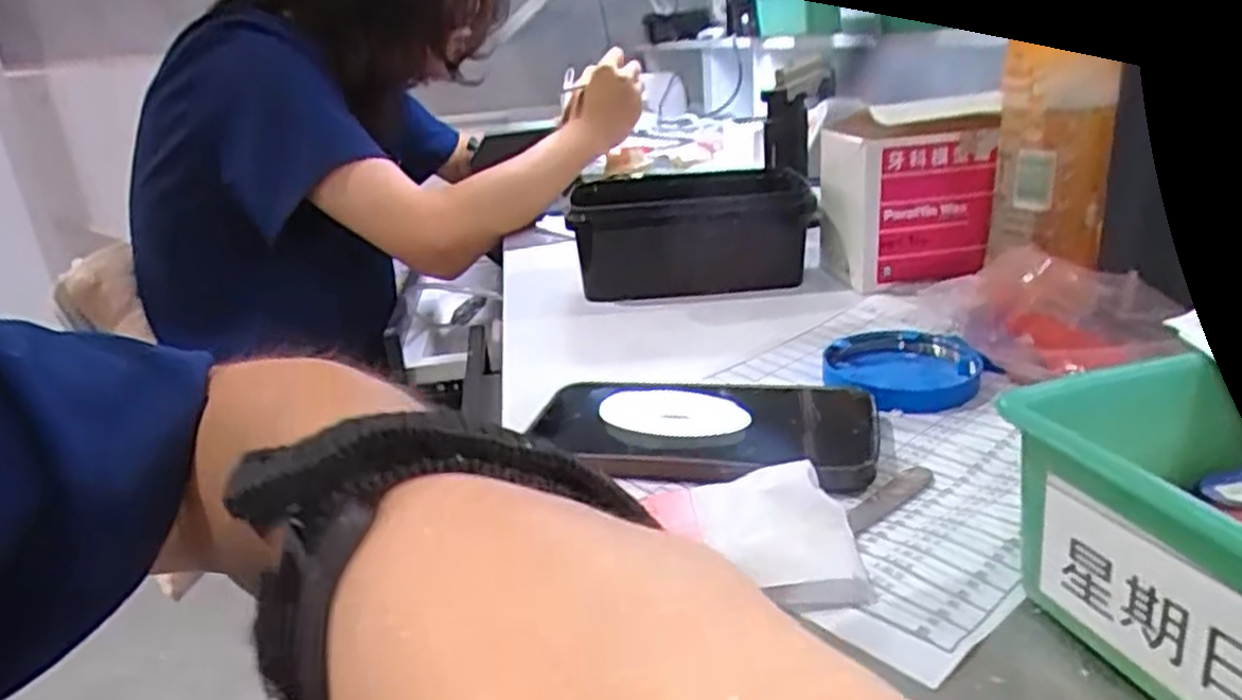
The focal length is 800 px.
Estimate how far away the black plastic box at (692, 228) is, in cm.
64.7
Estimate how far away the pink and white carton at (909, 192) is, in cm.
58.5
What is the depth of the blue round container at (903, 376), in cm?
42.8
